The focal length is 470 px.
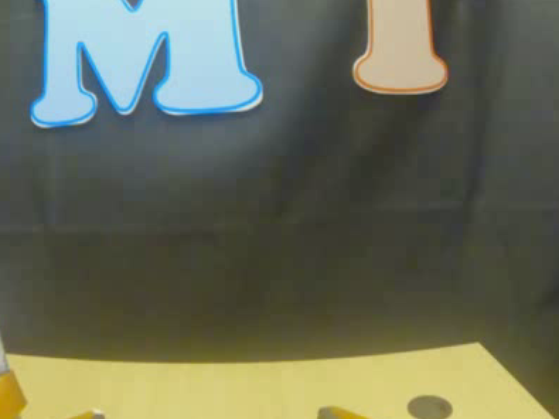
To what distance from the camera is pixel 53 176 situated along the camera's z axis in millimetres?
649

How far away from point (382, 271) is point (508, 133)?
0.976ft

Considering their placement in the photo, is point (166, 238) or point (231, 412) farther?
point (166, 238)

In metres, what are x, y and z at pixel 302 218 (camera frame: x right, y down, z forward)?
(0.033, 0.013, 0.654)

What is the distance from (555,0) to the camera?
1.845 feet

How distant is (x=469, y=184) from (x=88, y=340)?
65.8cm

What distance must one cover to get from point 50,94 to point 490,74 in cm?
64.5

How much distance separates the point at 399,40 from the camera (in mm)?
589

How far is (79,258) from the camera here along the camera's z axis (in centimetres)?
66.9

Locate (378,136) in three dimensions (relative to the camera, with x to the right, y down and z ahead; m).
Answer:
(0.138, -0.115, 0.629)

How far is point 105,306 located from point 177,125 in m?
0.338

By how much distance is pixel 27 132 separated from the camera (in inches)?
25.14

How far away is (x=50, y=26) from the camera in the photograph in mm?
607

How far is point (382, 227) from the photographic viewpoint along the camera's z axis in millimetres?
659

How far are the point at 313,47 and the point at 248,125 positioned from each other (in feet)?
0.492

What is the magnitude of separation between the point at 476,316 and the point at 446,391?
0.214 m

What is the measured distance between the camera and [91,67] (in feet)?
2.035

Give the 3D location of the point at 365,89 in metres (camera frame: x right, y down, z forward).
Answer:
(0.121, -0.185, 0.612)

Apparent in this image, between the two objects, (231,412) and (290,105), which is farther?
(290,105)

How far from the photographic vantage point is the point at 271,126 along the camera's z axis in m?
0.620
